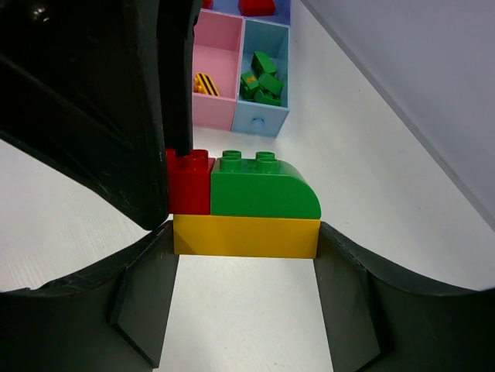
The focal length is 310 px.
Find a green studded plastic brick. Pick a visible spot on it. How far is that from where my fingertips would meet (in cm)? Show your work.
Where the fingertips would meet: at (245, 227), depth ≈ 14.9 cm
Green studded plastic brick: at (264, 186), depth ≈ 12.6 cm
Forward = object depth − fingertip depth = 12.6 − 14.9 = -2.3 cm
Right of the fingertips ≈ 0.8 cm
Down from the fingertips ≈ -2.0 cm
Straight-line distance = √(forward² + right² + down²) = √((-2.3)² + 0.8² + (-2.0)²) = 3.2 cm
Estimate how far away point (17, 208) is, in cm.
38.1
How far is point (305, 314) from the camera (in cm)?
38.8
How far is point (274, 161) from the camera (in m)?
0.133
